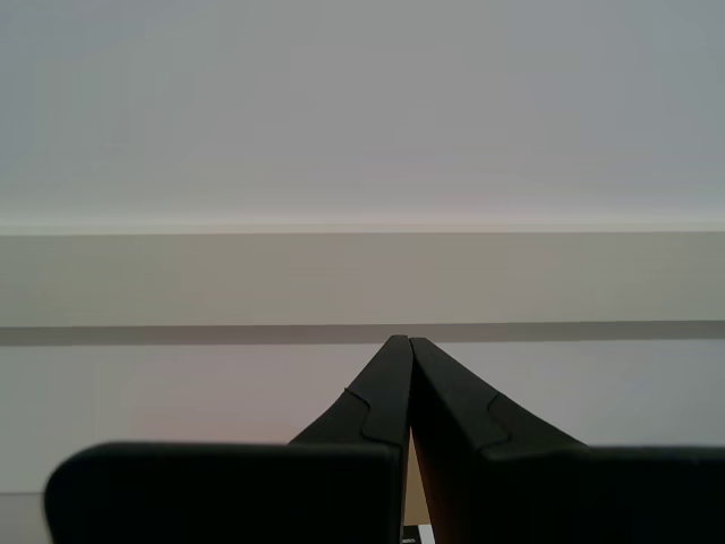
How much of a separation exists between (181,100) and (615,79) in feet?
0.941

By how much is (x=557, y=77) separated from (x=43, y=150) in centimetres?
34.5

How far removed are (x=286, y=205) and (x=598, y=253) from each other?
0.779ft

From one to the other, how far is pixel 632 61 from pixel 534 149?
0.082 meters

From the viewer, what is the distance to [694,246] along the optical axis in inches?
13.52

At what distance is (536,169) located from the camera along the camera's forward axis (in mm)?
316

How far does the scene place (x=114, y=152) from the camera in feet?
0.977

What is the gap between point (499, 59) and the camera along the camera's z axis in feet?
0.937

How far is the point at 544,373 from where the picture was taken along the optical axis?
366 millimetres

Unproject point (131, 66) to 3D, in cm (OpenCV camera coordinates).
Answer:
(-14.5, -13.0, 28.0)

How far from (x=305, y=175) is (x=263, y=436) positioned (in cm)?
21.7

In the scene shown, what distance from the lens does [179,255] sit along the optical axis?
31.7cm

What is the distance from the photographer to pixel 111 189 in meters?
0.304

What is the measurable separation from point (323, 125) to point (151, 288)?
16.9cm

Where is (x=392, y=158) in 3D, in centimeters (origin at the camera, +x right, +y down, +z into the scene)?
(2.1, -7.8, 30.8)

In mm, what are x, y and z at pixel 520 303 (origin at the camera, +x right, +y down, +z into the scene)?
(123, 24, 345)

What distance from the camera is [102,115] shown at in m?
0.290

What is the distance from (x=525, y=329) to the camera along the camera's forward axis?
0.355 m
